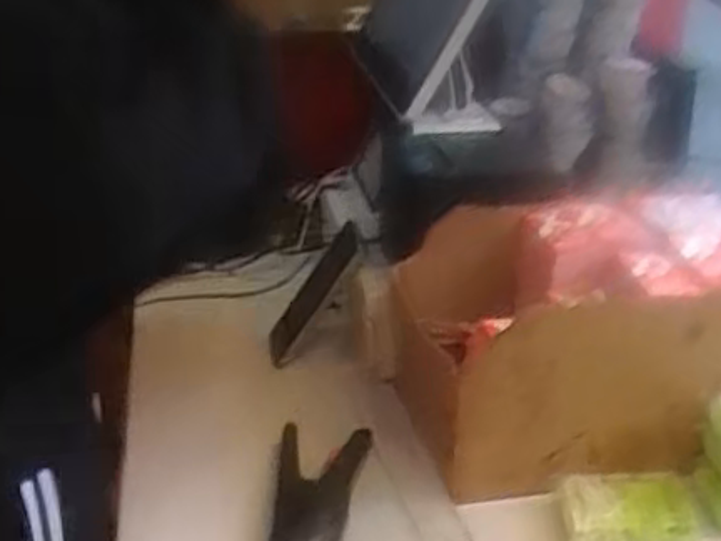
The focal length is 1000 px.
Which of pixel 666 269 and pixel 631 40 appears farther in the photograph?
pixel 631 40

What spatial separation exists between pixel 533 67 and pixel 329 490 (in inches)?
19.84

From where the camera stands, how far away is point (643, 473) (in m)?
0.82

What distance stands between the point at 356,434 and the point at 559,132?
37.4 cm

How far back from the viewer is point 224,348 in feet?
3.33

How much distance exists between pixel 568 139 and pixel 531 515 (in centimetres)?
39.8

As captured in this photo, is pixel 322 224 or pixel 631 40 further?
pixel 322 224

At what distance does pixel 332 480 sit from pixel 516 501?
15.7cm

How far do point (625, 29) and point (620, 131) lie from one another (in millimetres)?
113

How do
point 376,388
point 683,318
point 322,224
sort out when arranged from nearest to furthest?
1. point 683,318
2. point 376,388
3. point 322,224

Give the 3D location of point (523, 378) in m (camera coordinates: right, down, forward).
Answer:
(0.129, 0.085, 0.785)

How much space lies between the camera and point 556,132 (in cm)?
101.2

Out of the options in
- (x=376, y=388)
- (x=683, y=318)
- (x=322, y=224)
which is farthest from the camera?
(x=322, y=224)

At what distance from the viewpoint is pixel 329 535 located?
30.62 inches

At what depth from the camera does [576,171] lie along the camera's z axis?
1.03m

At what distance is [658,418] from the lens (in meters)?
0.82

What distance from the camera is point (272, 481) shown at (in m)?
0.85

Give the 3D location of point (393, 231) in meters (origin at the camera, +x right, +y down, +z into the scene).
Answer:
(0.034, -0.041, 1.031)

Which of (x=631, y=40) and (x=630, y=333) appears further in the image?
(x=631, y=40)

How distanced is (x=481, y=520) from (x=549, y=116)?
1.371ft

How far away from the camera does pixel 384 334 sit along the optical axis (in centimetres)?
96.8

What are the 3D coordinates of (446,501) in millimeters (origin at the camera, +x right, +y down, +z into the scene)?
(72, 194, 835)

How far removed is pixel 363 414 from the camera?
0.92m
